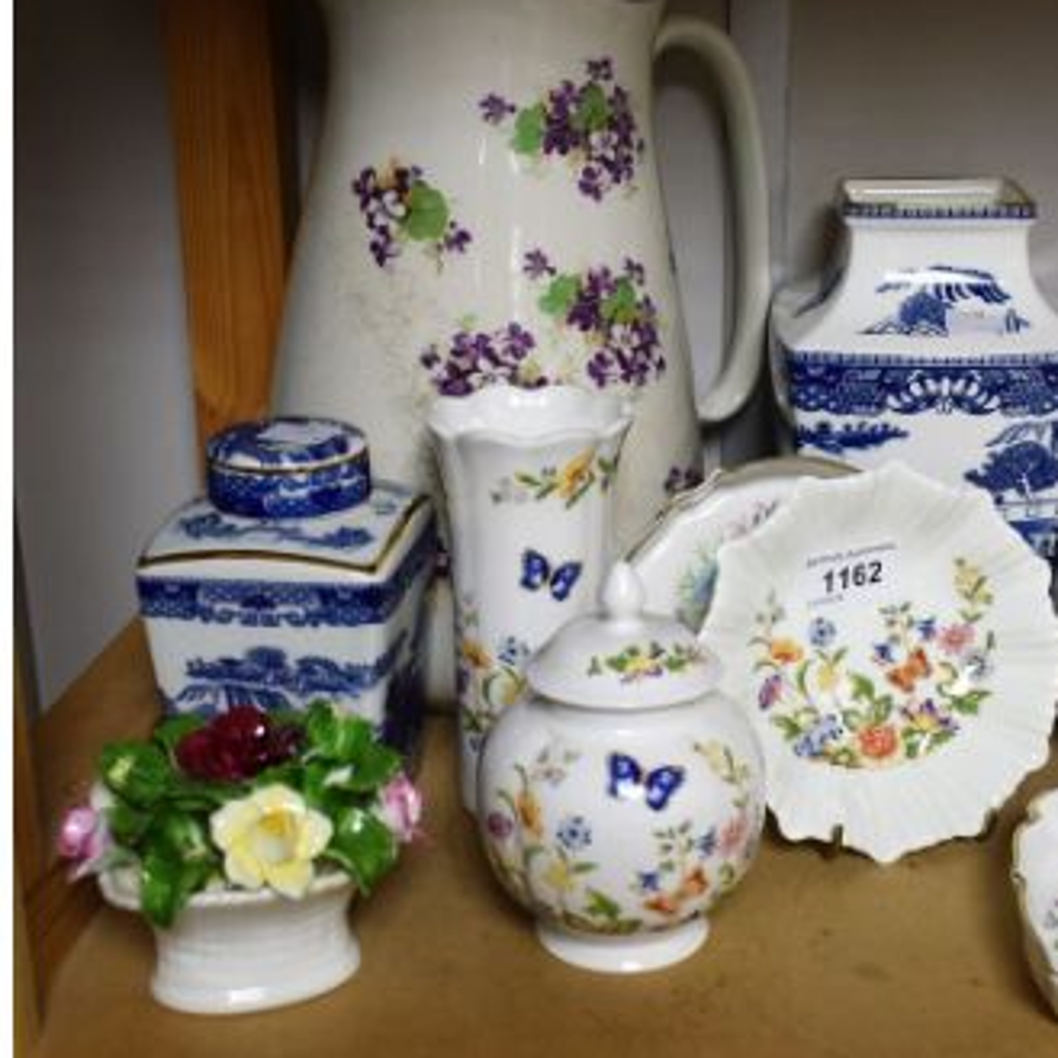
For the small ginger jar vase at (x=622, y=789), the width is 98 mm.
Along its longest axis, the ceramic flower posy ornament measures 122 mm.
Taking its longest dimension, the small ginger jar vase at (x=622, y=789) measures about 141 mm.
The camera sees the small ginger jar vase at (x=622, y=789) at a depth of 964 mm.
